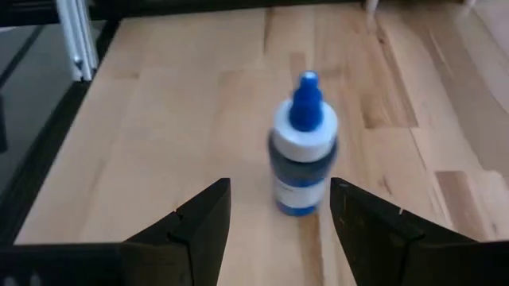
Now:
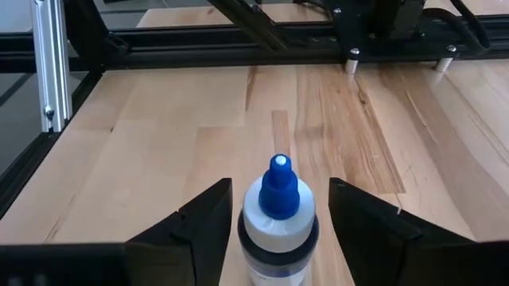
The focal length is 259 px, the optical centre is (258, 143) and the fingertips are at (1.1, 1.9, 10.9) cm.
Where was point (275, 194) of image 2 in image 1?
[303, 109]
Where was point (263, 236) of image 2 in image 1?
[290, 145]
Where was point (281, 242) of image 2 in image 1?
[304, 152]
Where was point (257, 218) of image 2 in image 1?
[286, 130]
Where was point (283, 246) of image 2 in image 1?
[307, 156]
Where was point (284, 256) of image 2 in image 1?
[306, 166]
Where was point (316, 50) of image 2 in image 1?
out of view
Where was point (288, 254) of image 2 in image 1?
[309, 164]
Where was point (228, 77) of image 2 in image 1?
[245, 20]
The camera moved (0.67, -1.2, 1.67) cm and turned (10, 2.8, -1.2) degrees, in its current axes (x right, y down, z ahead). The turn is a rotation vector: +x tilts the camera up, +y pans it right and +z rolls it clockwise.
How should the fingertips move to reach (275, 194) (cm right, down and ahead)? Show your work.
Match in image 1: (303, 109)
Lens distortion: small
Without the rotation = (303, 109) rotated by (-10, -2.8, 1.2) degrees = (290, 155)
Shift in y = 155 - 194 = -39 px
Pixels from centre = 155 - 143 = 12 px
Depth = (focal length * move down - pixels from centre * move ahead) / shift = (259 * (-1.2) - 12 * 1.67) / (-39) = (-310.8 - 20.04) / (-39) = -330.84 / (-39) = 8.5 cm
Right of the camera = (x - centre x) * depth / focal length = (275 - 258) * 8.5 / 259 = 0.6 cm
Down from the camera = (y - centre y) * depth / focal length = (194 - 143) * 8.5 / 259 = 1.7 cm
From the fingertips = (right, down, depth) - fingertips = (0.6, 1.7, 8.5) - (1.1, 1.9, 10.9) = (-0.5, -0.2, -2.4) cm
Between the fingers? maybe
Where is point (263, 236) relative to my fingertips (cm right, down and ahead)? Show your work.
Match in image 1: (290, 145)
Lens distortion: small
Without the rotation = (290, 145) rotated by (-10, -2.8, 1.2) degrees = (277, 191)
Shift in y = 191 - 236 = -45 px
Pixels from centre = 191 - 143 = 48 px
Depth = (focal length * move down - pixels from centre * move ahead) / shift = (259 * (-1.2) - 48 * 1.67) / (-45) = (-310.8 - 80.16) / (-45) = -390.96 / (-45) = 8.7 cm
Right of the camera = (x - centre x) * depth / focal length = (263 - 258) * 8.7 / 259 = 0.2 cm
Down from the camera = (y - centre y) * depth / focal length = (236 - 143) * 8.7 / 259 = 3.1 cm
From the fingertips = (right, down, depth) - fingertips = (0.2, 3.1, 8.7) - (1.1, 1.9, 10.9) = (-0.9, 1.2, -2.2) cm
Between the fingers? maybe
